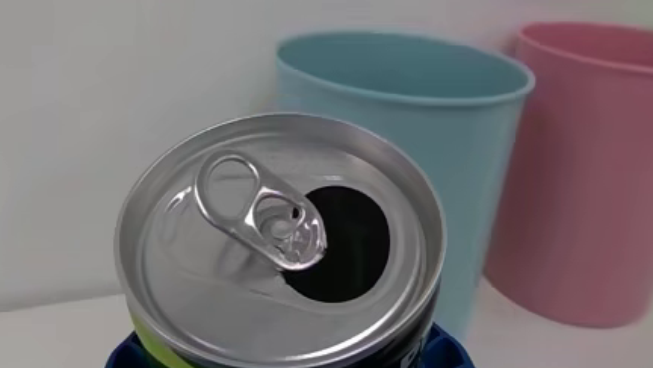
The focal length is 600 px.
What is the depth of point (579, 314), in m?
0.483
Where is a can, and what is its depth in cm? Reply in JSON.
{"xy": [286, 309], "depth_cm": 9.8}
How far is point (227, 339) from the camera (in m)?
0.094
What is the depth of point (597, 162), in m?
0.438
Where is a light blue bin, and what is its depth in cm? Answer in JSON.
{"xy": [463, 120], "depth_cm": 30.9}
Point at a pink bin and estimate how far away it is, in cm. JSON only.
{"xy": [578, 214], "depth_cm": 45.8}
